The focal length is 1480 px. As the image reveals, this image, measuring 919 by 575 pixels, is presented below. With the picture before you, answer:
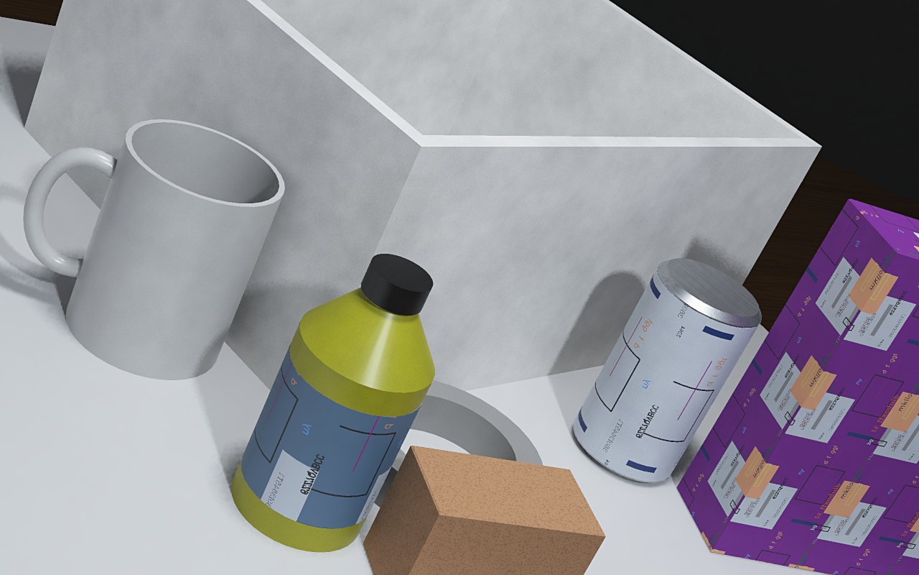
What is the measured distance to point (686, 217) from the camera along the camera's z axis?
93.6 cm

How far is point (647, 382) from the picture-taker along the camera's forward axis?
83.8cm

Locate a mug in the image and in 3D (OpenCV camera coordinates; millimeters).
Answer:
(162, 245), at (-146, -21, 724)

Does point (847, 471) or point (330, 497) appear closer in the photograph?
point (330, 497)

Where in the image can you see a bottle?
[339,411]

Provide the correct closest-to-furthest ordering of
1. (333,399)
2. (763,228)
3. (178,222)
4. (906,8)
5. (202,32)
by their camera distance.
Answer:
(333,399), (178,222), (202,32), (763,228), (906,8)

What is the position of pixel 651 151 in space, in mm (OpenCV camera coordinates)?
(112, -79, 858)

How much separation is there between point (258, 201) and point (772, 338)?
29.6 centimetres

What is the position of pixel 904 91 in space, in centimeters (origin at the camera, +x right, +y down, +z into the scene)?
(123.7, -54.4, 410.7)

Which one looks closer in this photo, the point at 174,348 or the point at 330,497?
the point at 330,497

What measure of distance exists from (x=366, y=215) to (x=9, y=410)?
0.639 feet

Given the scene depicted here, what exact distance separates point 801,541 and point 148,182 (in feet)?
1.383

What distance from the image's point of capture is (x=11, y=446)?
0.671m

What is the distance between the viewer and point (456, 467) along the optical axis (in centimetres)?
68.7

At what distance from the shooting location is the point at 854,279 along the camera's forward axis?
30.57 inches

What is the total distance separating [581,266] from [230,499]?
0.922ft

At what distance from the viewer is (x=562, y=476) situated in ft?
2.355

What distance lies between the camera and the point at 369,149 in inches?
28.85

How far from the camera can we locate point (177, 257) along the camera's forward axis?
0.727m
